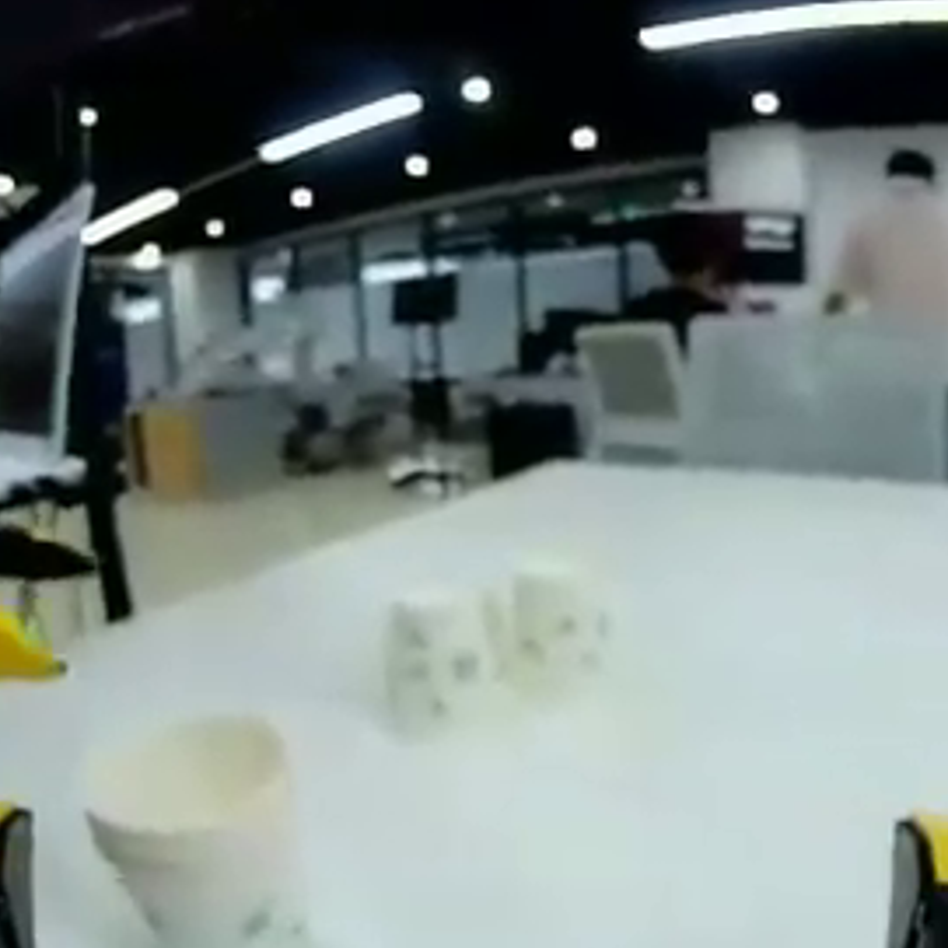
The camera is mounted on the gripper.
Before I do anything, I need to know how wide the white paper cup @ <561, 617> is. A rough figure will do.
=> 0.06 m
Where along the depth axis is the white paper cup @ <561, 617>, counting from the camera? A rough figure will do.
=> 0.44 m
